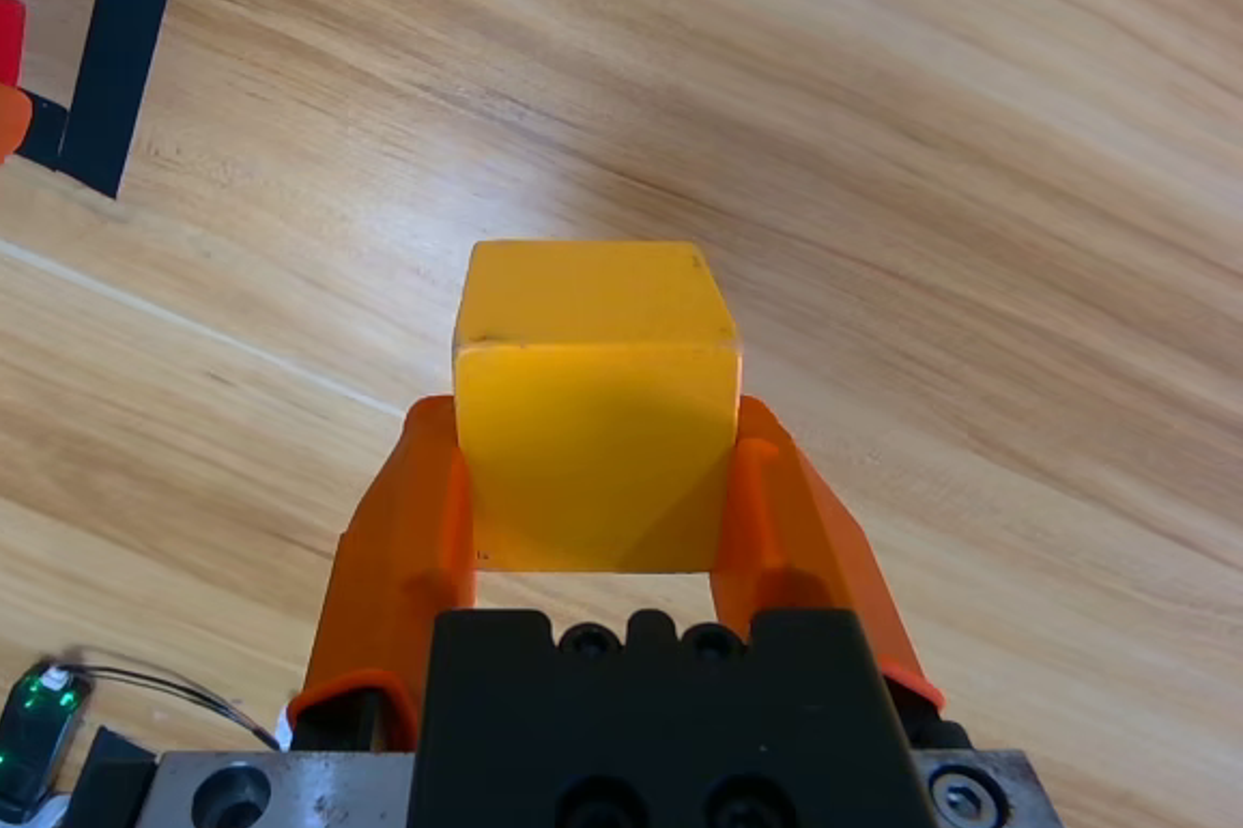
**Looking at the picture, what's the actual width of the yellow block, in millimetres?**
about 40 mm

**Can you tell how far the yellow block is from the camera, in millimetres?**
about 118 mm

